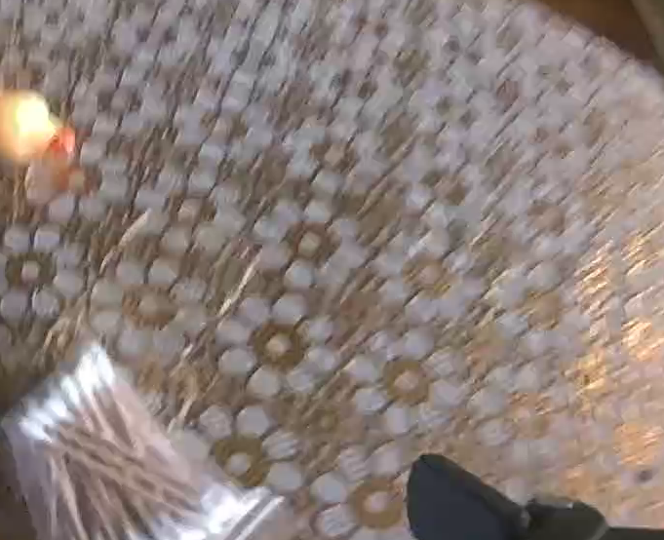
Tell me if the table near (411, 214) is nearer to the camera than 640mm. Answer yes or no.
yes
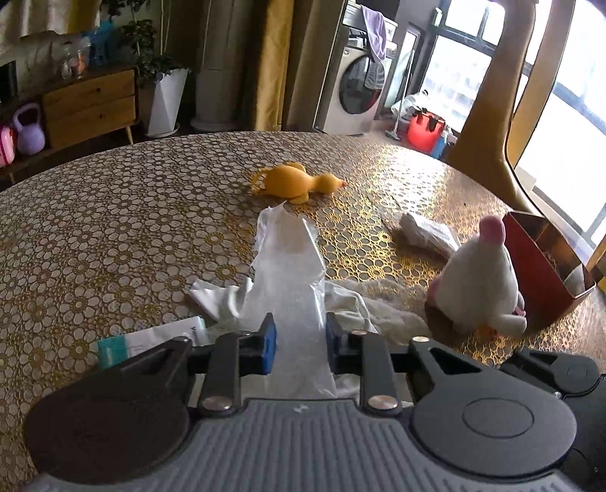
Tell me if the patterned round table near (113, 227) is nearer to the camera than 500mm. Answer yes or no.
yes
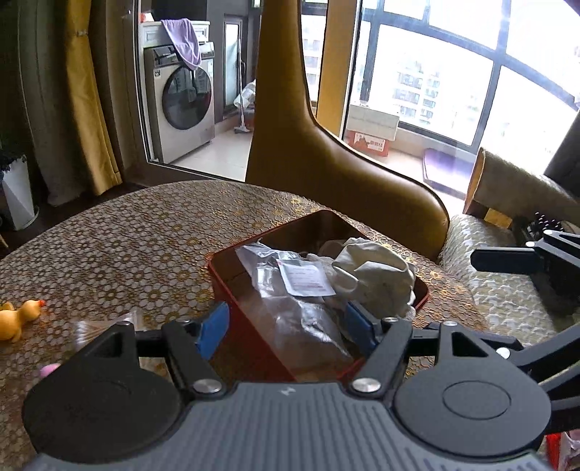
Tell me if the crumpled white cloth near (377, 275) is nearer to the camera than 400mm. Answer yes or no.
yes
